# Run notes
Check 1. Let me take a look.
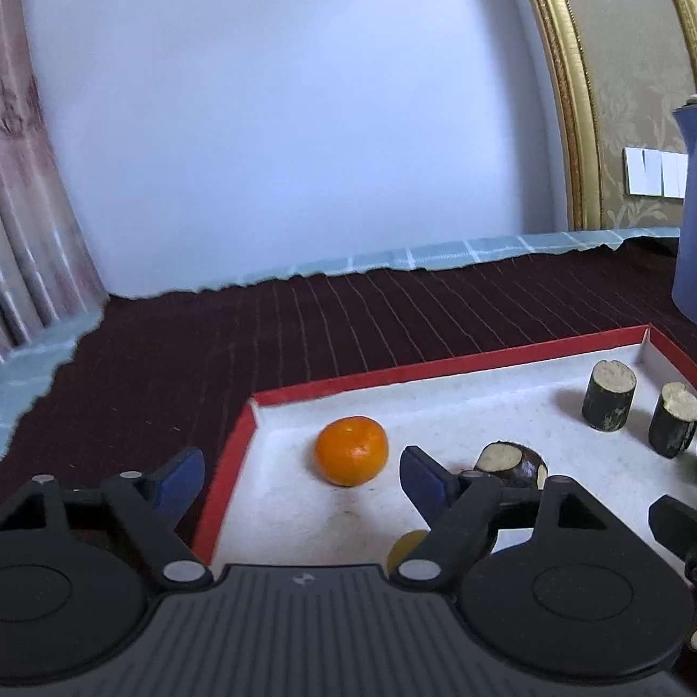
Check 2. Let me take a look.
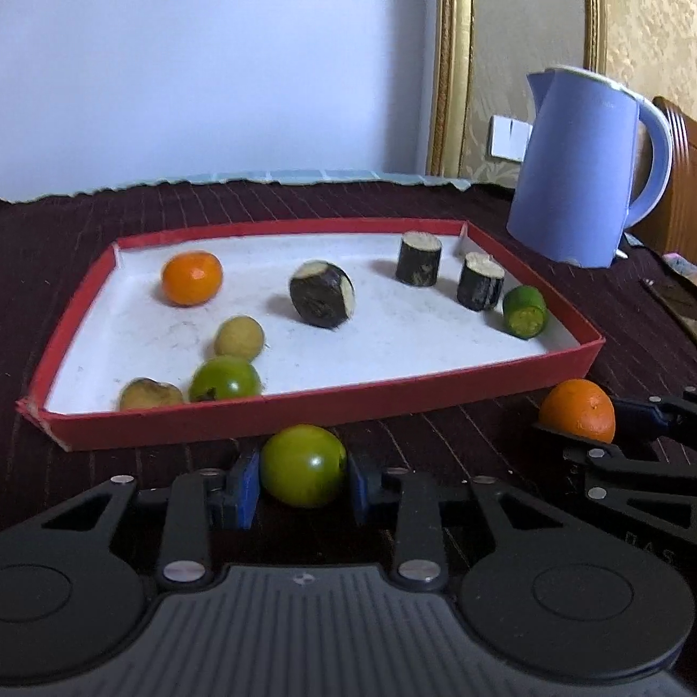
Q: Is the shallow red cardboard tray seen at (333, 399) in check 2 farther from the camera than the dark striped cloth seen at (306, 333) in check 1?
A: nope
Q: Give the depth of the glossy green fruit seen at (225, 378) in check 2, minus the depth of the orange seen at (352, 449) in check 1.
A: -1.7 inches
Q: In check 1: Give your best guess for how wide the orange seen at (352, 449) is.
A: 1.7 inches
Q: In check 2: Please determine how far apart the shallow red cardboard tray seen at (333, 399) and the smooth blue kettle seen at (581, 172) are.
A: 15.4 inches
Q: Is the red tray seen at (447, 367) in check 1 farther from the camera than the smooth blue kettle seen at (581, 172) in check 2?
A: nope
